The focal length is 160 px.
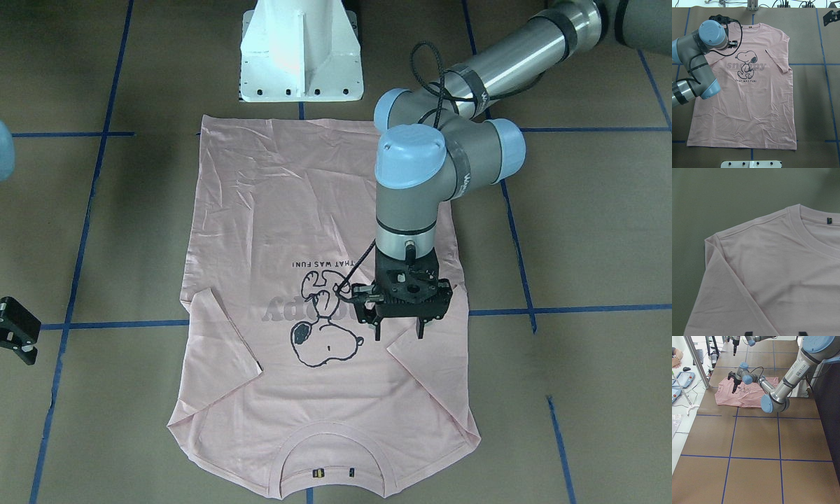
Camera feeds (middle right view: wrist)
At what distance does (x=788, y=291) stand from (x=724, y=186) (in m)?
0.244

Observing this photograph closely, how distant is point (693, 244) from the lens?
28.5 centimetres

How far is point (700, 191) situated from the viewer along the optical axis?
337 millimetres

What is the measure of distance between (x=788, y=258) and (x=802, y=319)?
8.8 centimetres

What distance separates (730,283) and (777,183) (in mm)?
211

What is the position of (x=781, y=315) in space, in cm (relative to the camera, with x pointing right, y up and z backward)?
(3.4, -8.5, -21.6)

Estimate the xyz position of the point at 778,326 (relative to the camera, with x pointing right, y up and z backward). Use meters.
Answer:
(0.030, -0.097, -0.211)

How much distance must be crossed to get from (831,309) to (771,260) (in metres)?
0.107

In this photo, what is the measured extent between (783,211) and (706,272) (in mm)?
164

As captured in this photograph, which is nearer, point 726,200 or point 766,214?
point 766,214

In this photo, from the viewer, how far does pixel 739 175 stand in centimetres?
34.2

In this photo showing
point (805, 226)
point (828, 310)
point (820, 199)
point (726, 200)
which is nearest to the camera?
point (828, 310)

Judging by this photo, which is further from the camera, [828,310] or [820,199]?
[820,199]

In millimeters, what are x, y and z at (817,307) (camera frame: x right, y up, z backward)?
(82, -75, -213)

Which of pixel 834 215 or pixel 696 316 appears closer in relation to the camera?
pixel 696 316

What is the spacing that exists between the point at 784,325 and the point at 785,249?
0.110 meters

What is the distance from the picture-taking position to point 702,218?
1.008 feet

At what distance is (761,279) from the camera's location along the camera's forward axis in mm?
240

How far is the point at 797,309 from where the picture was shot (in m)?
0.216

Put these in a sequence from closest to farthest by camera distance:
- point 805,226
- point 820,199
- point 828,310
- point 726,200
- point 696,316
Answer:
point 828,310
point 696,316
point 805,226
point 820,199
point 726,200

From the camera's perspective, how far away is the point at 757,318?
21.9 centimetres

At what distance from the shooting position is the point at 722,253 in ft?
0.870

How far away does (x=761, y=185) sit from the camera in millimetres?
322
